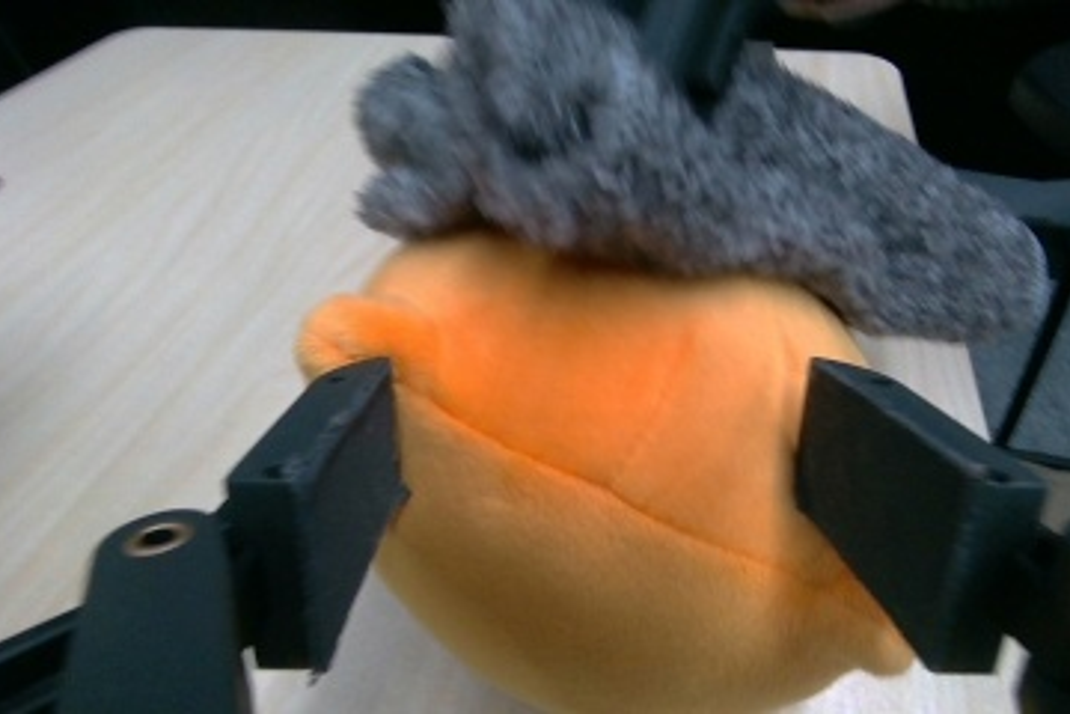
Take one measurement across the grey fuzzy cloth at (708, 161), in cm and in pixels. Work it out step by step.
Real size ≈ 13.9 cm
Opposite edges: (364, 92), (1019, 225)
Apparent size = sqrt((1019 - 364)^2 + (225 - 92)^2) = 668 px
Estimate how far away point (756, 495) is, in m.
0.091
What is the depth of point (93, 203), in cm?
34.7
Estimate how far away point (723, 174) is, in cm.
11.0
